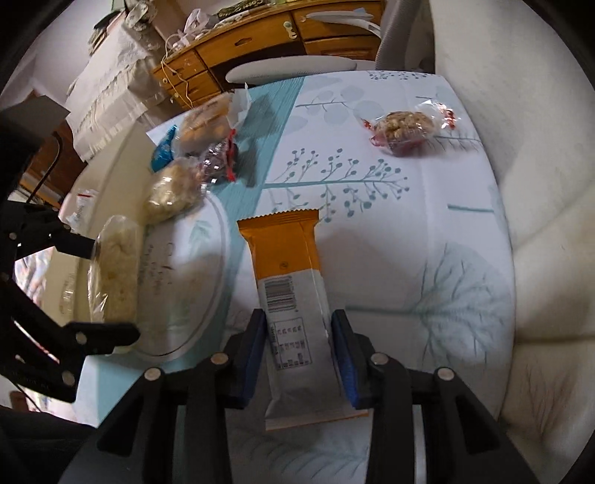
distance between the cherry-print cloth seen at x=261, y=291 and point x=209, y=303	No cherry-print cloth visible
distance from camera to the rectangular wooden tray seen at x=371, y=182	No rectangular wooden tray visible
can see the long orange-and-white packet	True
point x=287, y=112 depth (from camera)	24 centimetres
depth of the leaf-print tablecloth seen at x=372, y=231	16 centimetres
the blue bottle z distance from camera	Not in frame
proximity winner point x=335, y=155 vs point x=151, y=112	Point x=335, y=155
